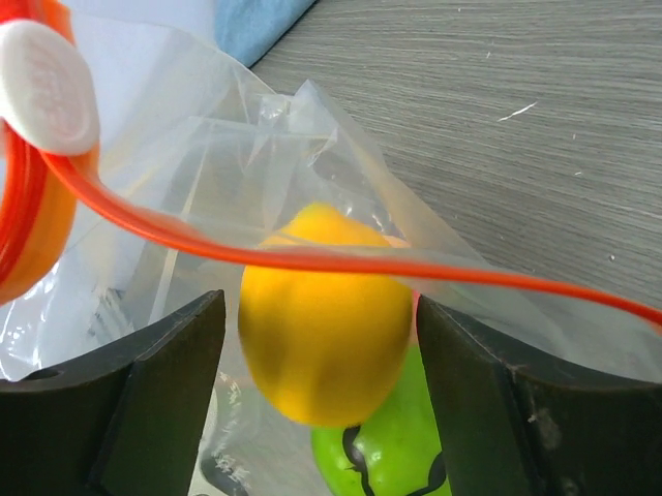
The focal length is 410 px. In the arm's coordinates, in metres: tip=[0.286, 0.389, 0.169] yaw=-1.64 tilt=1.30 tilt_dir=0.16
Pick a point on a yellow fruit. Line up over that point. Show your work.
Yellow fruit: at (326, 331)
Spot straight below the gripper: (319, 301)
Error right in the image ≈ 0.013 m
Error up in the image ≈ -0.014 m
Image right, in the arm's axes = (cos(yaw), sin(yaw)) = (cos(-1.64), sin(-1.64)) = (-0.069, -0.998)
Image up, in the arm's axes = (-sin(yaw), cos(yaw)) = (0.998, -0.069)
Move = error right × image right + error up × image up = 0.013 × (-0.069, -0.998) + (-0.014) × (0.998, -0.069) = (-0.015, -0.012) m
Target = tip + move = (0.286, 0.389) + (-0.015, -0.012) = (0.271, 0.377) m
Distance to move = √((-0.015)² + (-0.012)²) = 0.019 m
Lined up before moving (within 0.02 m)? 0.019 < 0.02, so yes
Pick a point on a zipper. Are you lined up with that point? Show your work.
Zipper: at (341, 264)
Spot straight below the gripper: (319, 301)
Error right in the image ≈ 0.021 m
Error up in the image ≈ 0.006 m
Image right, in the arm's axes = (cos(yaw), sin(yaw)) = (cos(-1.64), sin(-1.64)) = (-0.069, -0.998)
Image up, in the arm's axes = (-sin(yaw), cos(yaw)) = (0.998, -0.069)
Move = error right × image right + error up × image up = 0.021 × (-0.069, -0.998) + 0.006 × (0.998, -0.069) = (0.005, -0.021) m
Target = tip + move = (0.286, 0.389) + (0.005, -0.021) = (0.291, 0.368) m
Distance to move = √(0.005² + (-0.021)²) = 0.022 m
Lined up (within 0.02 m)? 0.022 ≥ 0.02, so no
